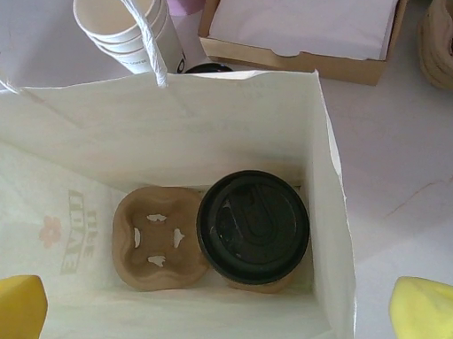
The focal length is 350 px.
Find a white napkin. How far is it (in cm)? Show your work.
Location: (325, 5)
Edge pixels: (218, 7), (394, 7)
Span in pixels = 394 - 218 = 176 px
Physical span ~ 20.2 cm
Distance = focal length * physical span / span in pixels = 350 * 20.2 / 176 = 40.2 cm
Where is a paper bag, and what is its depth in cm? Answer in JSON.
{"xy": [34, 166], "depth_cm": 26.3}
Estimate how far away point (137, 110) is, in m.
0.200
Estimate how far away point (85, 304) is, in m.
0.263
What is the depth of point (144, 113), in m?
0.206
